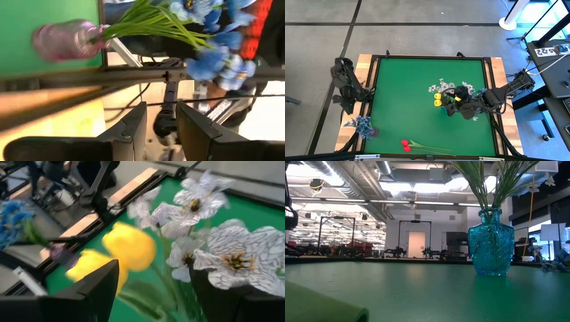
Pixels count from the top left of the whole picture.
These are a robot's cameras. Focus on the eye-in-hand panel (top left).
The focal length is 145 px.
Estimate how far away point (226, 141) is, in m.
0.052
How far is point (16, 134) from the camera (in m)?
0.218
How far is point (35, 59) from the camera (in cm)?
24.0
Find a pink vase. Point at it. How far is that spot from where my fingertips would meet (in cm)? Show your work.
Where the fingertips would meet: pixel (157, 107), depth ~ 11.0 cm
Pink vase: pixel (67, 40), depth ~ 20.7 cm
Forward = object depth - fingertip depth = 20.7 - 11.0 = 9.7 cm
Right of the fingertips ~ -12.1 cm
Down from the fingertips ~ -7.9 cm
Straight-line distance = sqrt(forward**2 + right**2 + down**2) = sqrt(9.7**2 + (-12.1)**2 + (-7.9)**2) = 17.4 cm
